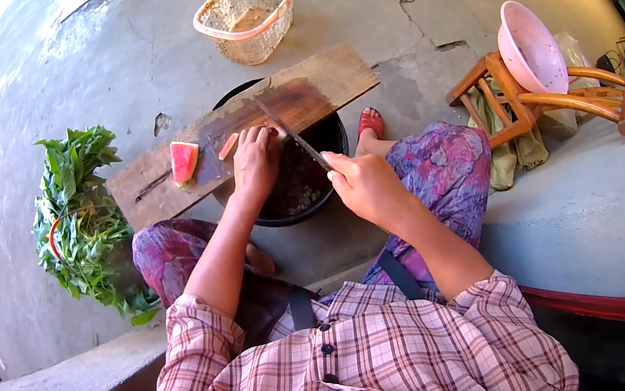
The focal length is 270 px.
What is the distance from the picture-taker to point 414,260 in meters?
0.444

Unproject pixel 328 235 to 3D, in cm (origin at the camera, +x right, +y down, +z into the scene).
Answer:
(5.1, 12.9, 84.8)

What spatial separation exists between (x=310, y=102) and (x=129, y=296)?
68.5 cm

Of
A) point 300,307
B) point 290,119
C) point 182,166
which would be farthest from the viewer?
point 290,119

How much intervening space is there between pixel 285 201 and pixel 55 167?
2.359 feet

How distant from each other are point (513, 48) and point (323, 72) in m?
0.593

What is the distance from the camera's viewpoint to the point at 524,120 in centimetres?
61.2

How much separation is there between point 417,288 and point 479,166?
0.779ft

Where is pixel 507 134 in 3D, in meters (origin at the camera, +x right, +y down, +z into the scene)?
(0.678, -0.186, 0.713)

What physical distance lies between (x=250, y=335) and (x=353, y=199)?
278mm

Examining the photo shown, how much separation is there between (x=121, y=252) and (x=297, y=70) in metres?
0.649

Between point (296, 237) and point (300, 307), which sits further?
point (296, 237)

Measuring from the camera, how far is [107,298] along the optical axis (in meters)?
0.530

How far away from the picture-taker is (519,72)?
55.3 cm

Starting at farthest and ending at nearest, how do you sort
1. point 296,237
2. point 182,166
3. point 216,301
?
point 296,237 → point 182,166 → point 216,301

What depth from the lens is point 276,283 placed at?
494 mm

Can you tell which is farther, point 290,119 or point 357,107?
point 357,107

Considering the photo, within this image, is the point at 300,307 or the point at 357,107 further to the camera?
the point at 357,107

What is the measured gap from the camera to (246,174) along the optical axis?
0.414 m

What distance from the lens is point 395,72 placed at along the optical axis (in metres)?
0.936

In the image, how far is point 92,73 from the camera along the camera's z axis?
0.928 meters

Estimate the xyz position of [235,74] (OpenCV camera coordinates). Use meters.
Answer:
(-0.299, -0.470, 0.927)

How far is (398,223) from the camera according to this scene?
310 mm
